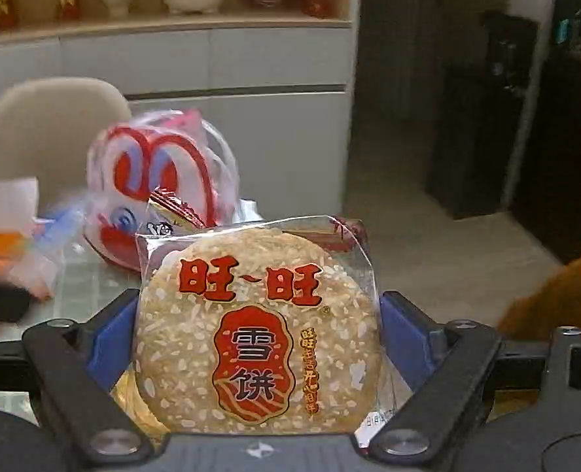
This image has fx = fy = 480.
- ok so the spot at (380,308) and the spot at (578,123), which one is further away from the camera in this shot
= spot at (578,123)
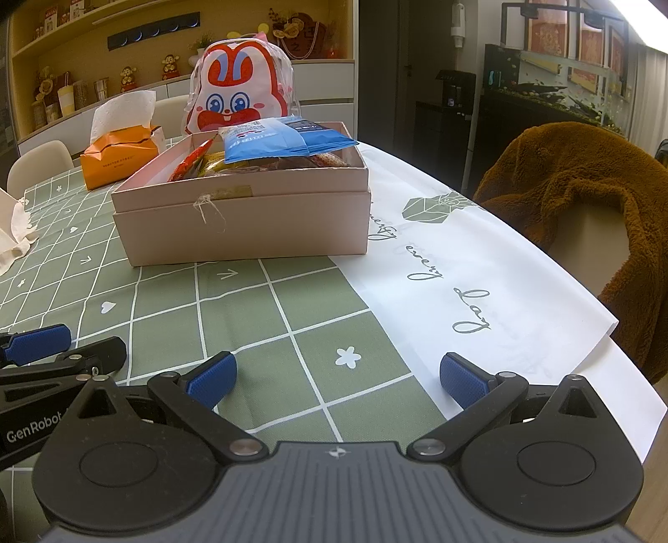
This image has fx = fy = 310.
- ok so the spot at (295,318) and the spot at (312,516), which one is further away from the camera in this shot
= spot at (295,318)
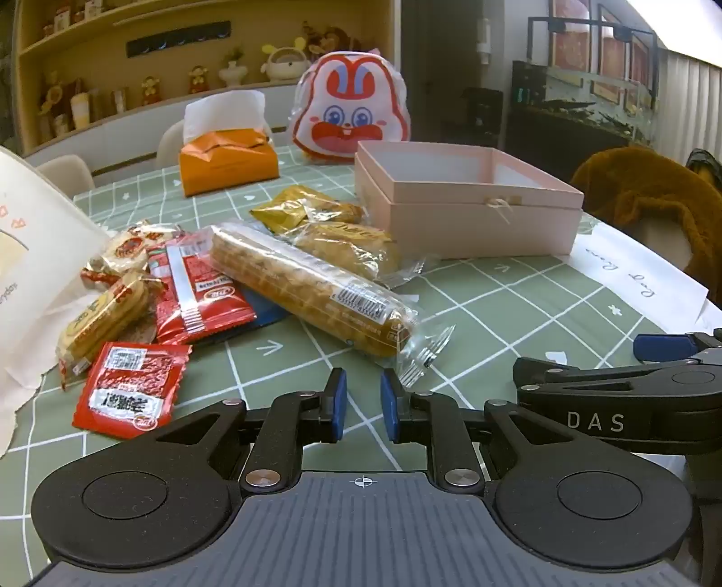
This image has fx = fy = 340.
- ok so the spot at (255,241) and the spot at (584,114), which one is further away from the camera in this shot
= spot at (584,114)
